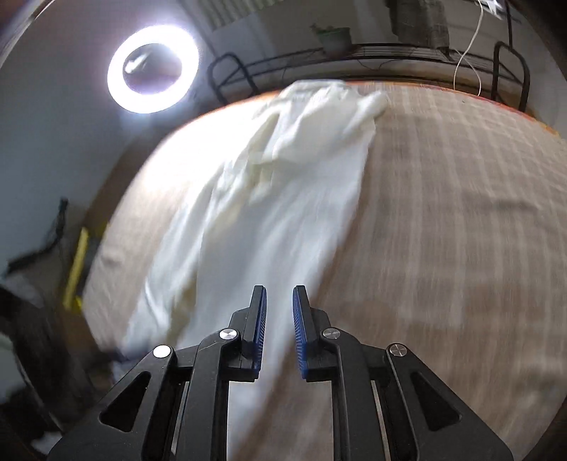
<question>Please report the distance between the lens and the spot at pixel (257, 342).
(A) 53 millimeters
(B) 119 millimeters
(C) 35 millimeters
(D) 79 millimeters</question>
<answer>D</answer>
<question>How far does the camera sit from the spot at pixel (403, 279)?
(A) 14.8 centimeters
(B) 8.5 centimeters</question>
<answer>A</answer>
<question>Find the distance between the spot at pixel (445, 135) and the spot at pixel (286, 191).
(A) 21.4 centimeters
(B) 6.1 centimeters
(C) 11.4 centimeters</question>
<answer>A</answer>
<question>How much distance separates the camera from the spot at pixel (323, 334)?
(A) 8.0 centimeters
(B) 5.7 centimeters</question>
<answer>A</answer>
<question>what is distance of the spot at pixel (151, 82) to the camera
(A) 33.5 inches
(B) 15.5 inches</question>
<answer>B</answer>
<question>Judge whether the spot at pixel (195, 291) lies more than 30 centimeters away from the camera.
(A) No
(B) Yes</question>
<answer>A</answer>
